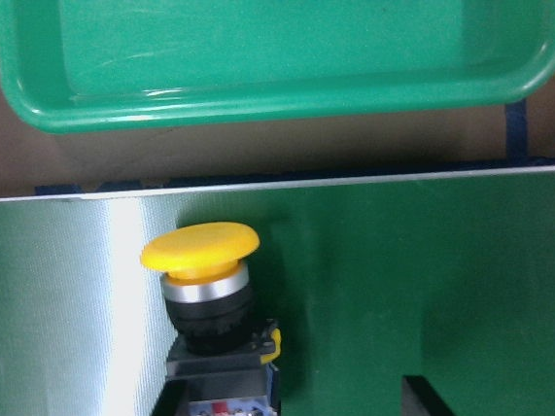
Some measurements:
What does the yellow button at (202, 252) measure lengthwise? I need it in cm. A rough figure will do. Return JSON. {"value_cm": 4}
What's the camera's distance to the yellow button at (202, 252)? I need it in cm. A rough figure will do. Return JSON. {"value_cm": 14}
